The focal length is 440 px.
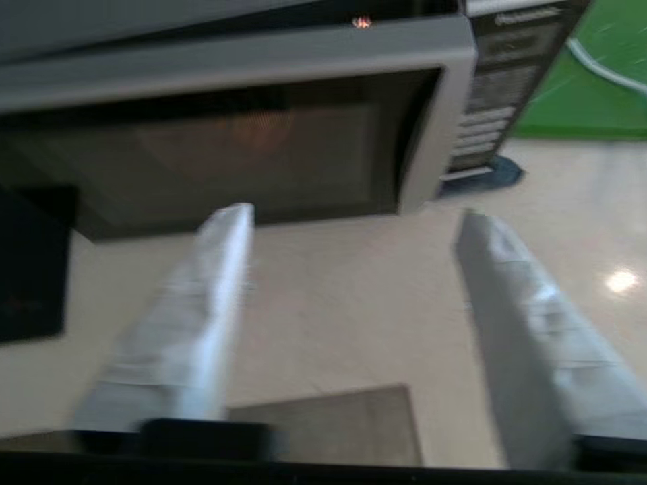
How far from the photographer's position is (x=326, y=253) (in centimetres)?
52.9

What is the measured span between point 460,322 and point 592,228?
0.686ft

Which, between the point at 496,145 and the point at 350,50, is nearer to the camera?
the point at 350,50

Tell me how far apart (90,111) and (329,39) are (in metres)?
0.175

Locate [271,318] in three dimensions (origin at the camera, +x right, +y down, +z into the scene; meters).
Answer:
(-0.061, 0.089, 0.506)

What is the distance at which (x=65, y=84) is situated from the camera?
0.278 meters

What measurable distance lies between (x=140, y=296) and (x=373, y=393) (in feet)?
0.975

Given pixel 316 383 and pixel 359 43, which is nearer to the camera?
pixel 359 43

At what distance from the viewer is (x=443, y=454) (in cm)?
45.4

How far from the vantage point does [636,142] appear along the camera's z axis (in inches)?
22.16

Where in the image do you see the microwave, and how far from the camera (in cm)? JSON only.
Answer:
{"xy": [184, 135], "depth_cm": 33.8}

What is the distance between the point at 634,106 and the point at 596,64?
7.2 cm

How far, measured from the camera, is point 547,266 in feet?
1.696

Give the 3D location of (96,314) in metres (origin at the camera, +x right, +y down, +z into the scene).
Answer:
(-0.275, 0.087, 0.512)

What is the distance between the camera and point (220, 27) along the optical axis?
0.944 feet

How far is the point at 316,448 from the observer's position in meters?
0.463

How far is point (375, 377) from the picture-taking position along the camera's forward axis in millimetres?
478

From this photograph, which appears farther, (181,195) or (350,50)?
(181,195)
